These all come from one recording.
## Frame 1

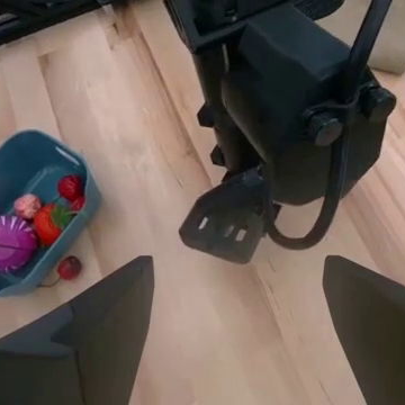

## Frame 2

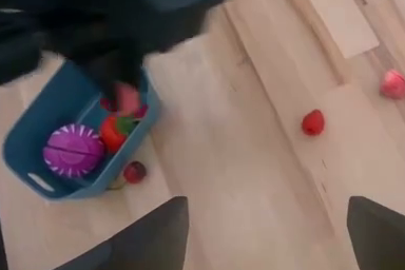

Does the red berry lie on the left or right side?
Right.
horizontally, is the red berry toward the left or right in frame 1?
Left.
